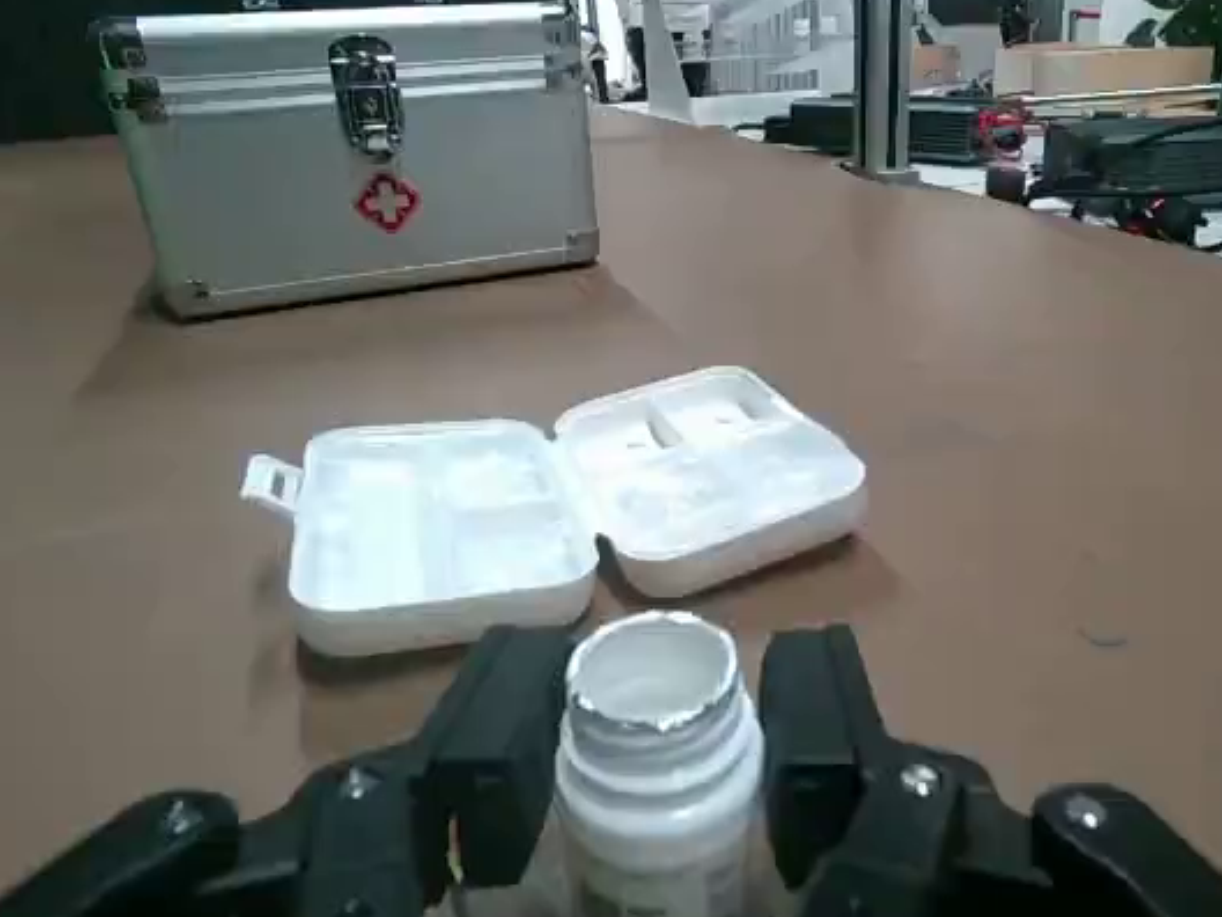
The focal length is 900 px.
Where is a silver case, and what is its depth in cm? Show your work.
Position in the image: (253, 172)
Endpoints: (132, 171), (586, 113)
Size in pixels = √((586 − 132)² + (171 − 113)²) = 458 px
Real size ≈ 24.2 cm
Depth = focal length × real size ÷ size in pixels = 900 × 24.2 ÷ 458 = 47.6 cm
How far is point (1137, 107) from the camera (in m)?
1.188
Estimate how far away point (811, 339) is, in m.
0.432
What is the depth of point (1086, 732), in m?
0.191
